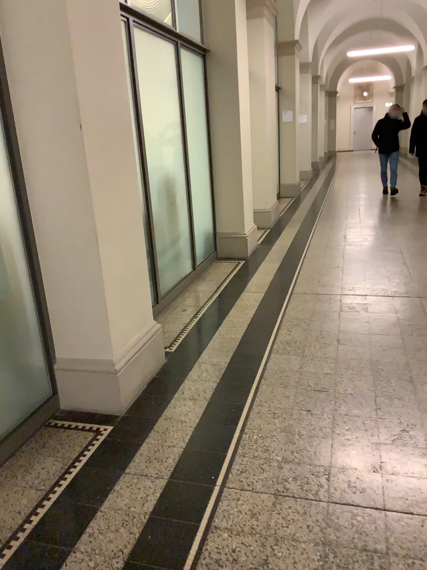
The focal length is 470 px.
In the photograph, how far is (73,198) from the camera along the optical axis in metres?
2.18

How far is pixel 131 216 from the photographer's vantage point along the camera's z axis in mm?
2533

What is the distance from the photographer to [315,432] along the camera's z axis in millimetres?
2180

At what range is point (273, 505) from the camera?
177 cm

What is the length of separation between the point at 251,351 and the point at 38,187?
1624 mm

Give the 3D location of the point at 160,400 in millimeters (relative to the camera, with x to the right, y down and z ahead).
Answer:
(-281, 653, 2535)

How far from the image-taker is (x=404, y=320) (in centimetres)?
334

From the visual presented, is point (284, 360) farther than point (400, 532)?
Yes

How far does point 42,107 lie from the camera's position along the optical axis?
6.83 ft

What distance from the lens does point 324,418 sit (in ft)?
7.47

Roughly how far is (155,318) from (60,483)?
1.64 metres

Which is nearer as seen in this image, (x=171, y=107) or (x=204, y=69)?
(x=171, y=107)

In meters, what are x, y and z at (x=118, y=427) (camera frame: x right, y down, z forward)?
(-0.46, 0.73, 2.32)

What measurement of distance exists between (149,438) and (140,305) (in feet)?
2.49

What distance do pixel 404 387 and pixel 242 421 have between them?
2.92 ft

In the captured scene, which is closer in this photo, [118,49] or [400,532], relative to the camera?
[400,532]

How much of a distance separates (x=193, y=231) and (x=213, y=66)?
5.81ft

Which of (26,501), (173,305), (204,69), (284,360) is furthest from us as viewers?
(204,69)

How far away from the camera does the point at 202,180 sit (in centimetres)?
490

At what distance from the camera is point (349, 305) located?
370 cm

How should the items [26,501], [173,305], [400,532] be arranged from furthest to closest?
[173,305], [26,501], [400,532]

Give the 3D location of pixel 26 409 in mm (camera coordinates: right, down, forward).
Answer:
(-898, 632, 2287)

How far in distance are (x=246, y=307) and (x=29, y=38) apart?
7.98 feet
